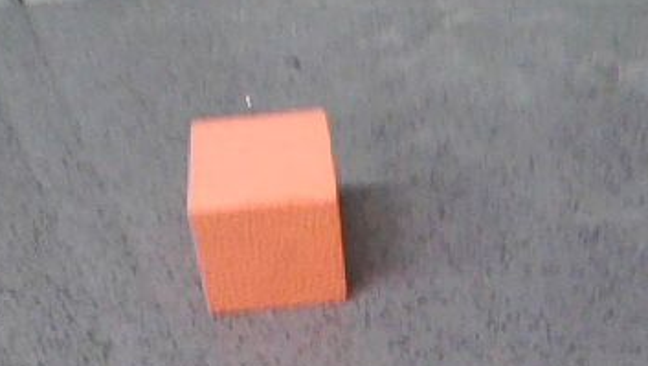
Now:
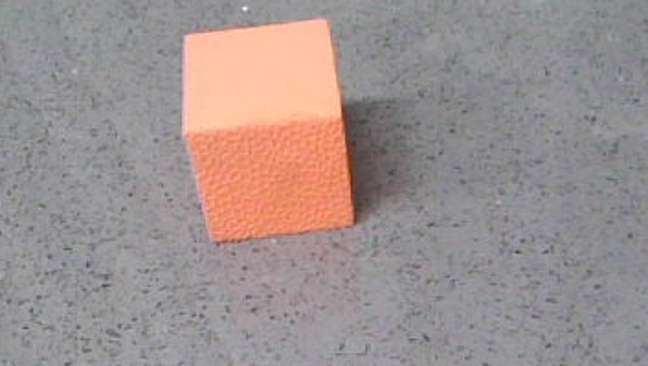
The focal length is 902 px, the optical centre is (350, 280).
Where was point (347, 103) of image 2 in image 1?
[343, 188]
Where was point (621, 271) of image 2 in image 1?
[602, 346]
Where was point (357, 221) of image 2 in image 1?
[349, 296]
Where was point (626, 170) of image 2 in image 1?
[607, 253]
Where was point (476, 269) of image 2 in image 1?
[463, 343]
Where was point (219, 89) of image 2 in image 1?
[222, 168]
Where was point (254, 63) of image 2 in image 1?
[255, 146]
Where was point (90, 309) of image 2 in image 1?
out of view
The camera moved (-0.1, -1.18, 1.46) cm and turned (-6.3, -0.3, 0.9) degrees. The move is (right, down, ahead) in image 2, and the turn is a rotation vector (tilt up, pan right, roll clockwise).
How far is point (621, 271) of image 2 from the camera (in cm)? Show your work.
Match in image 1: (602, 346)
Lens distortion: small
Without the rotation = (602, 346) rotated by (6.3, 0.3, -0.9) degrees = (607, 243)
Shift in y = 243 − 271 = -28 px
Pixels from centre = 243 − 280 = -37 px
Depth = (focal length × move down − pixels from centre × move ahead) ÷ shift = (902 × (-1.18) − (-37) × 1.46) ÷ (-28) = (-1064.36 − (-54.02)) ÷ (-28) = -1010.34 ÷ (-28) = 36.1 cm
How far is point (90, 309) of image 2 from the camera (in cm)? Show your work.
Match in image 1: out of view, so can't triangulate
Depth by eye ≈ 35.8 cm
